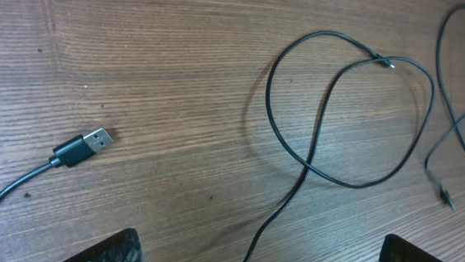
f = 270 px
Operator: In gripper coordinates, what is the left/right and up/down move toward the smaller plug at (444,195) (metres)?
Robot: Right by 0.247 metres and down by 0.144 metres
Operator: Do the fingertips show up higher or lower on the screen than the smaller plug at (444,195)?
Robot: Lower
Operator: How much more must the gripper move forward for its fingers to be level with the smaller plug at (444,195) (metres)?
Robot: Approx. 0.231 metres
